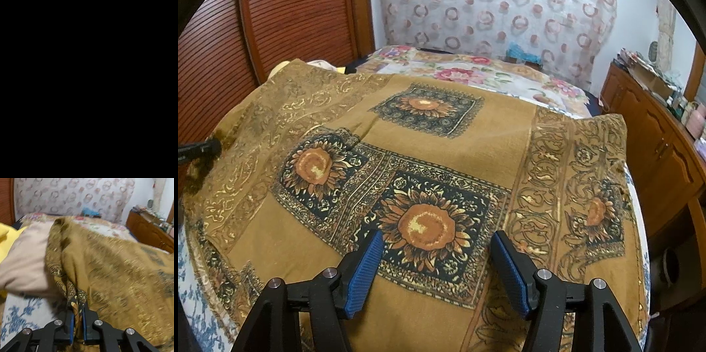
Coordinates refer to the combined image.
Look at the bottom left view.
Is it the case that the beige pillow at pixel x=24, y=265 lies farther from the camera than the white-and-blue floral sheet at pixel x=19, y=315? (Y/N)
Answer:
Y
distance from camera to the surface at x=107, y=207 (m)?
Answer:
1.824
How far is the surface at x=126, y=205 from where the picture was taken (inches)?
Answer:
72.9
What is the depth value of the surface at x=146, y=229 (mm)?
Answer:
1553
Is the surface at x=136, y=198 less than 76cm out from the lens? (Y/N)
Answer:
N
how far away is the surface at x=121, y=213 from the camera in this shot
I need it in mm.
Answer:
1925
